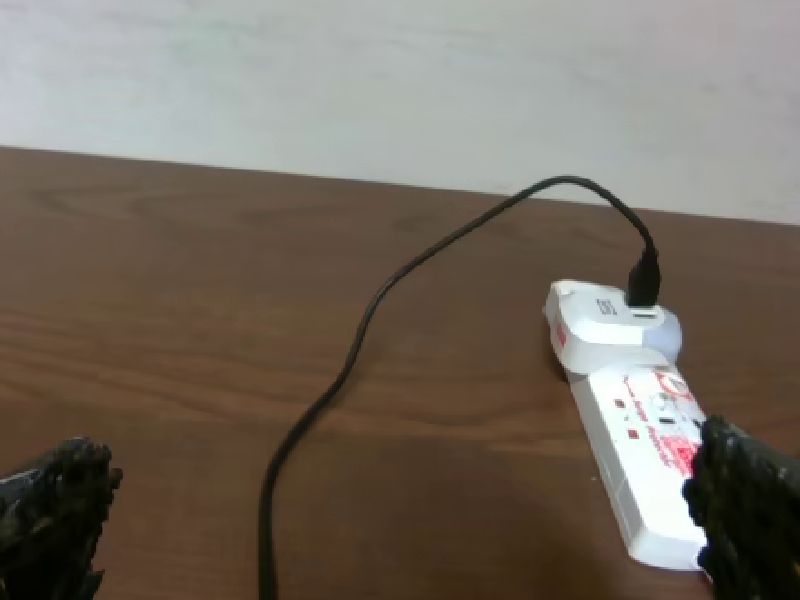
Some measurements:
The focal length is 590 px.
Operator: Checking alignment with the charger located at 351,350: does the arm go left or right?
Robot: left
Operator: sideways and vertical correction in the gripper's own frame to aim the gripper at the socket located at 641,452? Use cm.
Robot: right by 12.8cm and down by 13.3cm
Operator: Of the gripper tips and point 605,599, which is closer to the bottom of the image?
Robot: point 605,599
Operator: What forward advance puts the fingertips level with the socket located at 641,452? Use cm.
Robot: about 15.8cm
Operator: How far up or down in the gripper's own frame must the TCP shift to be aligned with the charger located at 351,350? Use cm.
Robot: down by 13.3cm
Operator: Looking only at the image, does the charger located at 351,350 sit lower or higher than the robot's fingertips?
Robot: higher
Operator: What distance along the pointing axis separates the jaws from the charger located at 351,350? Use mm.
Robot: about 251mm
